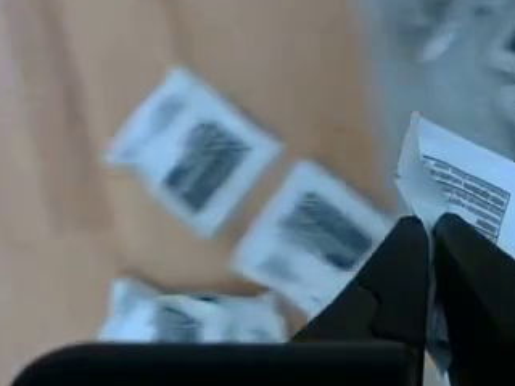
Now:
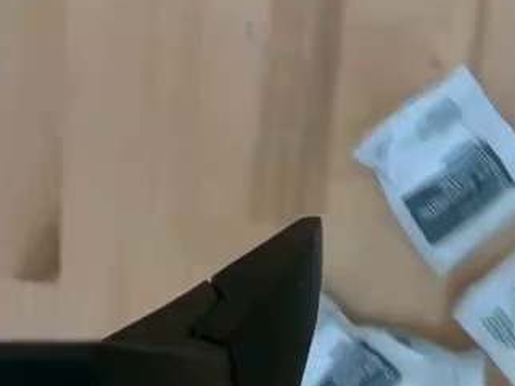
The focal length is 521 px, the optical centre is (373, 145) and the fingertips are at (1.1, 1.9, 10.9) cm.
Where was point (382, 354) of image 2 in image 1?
[185, 313]
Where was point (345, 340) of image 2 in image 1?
[157, 309]
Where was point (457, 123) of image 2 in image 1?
[184, 110]
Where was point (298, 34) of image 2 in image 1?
[40, 76]
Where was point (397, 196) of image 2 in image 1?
[156, 184]
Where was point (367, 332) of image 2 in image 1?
[170, 298]
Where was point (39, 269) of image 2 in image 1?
out of view
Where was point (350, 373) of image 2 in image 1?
[174, 332]
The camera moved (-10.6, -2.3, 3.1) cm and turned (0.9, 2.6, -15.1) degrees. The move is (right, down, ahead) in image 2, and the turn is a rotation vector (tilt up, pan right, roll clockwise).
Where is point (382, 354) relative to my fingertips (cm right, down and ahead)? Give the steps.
Match in image 1: (185, 313)
Lens distortion: small
Without the rotation = (185, 313) rotated by (-0.9, -2.6, 15.1) degrees = (118, 266)
Shift in x = 118 − 382 = -264 px
Pixels from centre = 118 − 373 = -255 px
Depth = (focal length × move right − pixels from centre × move ahead) ÷ shift = (521 × (-10.6) − (-255) × 3.1) ÷ (-264) = (-5522.6 − (-790.5)) ÷ (-264) = -4732.1 ÷ (-264) = 17.9 cm
Right of the camera = (x − centre x) × depth ÷ focal length = (382 − 373) × 17.9 ÷ 521 = 0.3 cm
Down from the camera = (y − centre y) × depth ÷ focal length = (354 − 145) × 17.9 ÷ 521 = 7.2 cm
From the fingertips = (right, down, depth) − fingertips = (0.3, 7.2, 17.9) − (1.1, 1.9, 10.9) = (-0.8, 5.3, 7.0) cm
Is that point where the fingertips would close? no
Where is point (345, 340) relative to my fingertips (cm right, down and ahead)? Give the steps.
Match in image 1: (157, 309)
Lens distortion: small
Without the rotation = (157, 309) rotated by (-0.9, -2.6, 15.1) degrees = (90, 255)
Shift in x = 90 − 345 = -255 px
Pixels from centre = 90 − 373 = -283 px
Depth = (focal length × move right − pixels from centre × move ahead) ÷ shift = (521 × (-10.6) − (-283) × 3.1) ÷ (-255) = (-5522.6 − (-877.3)) ÷ (-255) = -4645.3 ÷ (-255) = 18.2 cm
Right of the camera = (x − centre x) × depth ÷ focal length = (345 − 373) × 18.2 ÷ 521 = -1.0 cm
Down from the camera = (y − centre y) × depth ÷ focal length = (340 − 145) × 18.2 ÷ 521 = 6.8 cm
From the fingertips = (right, down, depth) − fingertips = (-1.0, 6.8, 18.2) − (1.1, 1.9, 10.9) = (-2.1, 4.9, 7.3) cm
Is that point where the fingertips would close? no
